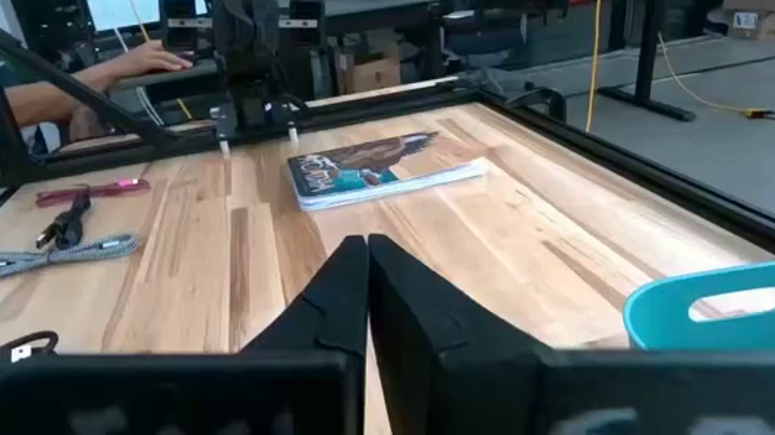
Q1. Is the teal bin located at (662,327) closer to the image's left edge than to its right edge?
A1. no

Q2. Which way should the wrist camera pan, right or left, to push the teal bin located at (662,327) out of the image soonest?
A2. left

